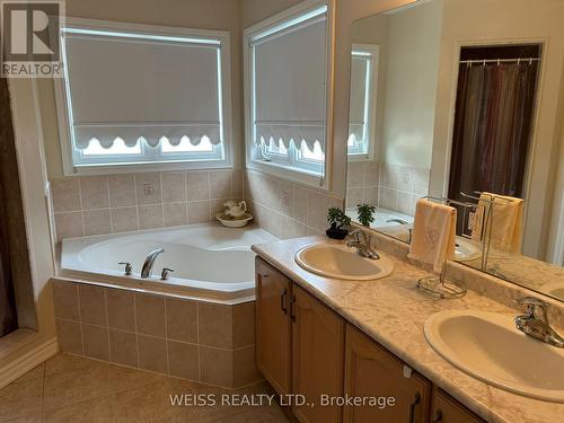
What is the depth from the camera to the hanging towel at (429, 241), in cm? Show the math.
Edges: (443, 204), (433, 272)
Actual span parallel to the image plane ≈ 27.4 cm
Span in pixels = sqrt((443 - 433)^2 + (272 - 204)^2) = 69 px
Focal length ≈ 410 px
Depth = focal length * actual span / span in pixels = 410 * 27.4 / 69 = 162.8 cm
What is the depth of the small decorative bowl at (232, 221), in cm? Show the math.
Edges: (216, 218), (253, 219)
Actual span parallel to the image plane ≈ 31.4 cm
Span in pixels = sqrt((253 - 216)^2 + (219 - 218)^2) = 37 px
Depth = focal length * actual span / span in pixels = 410 * 31.4 / 37 = 347.9 cm
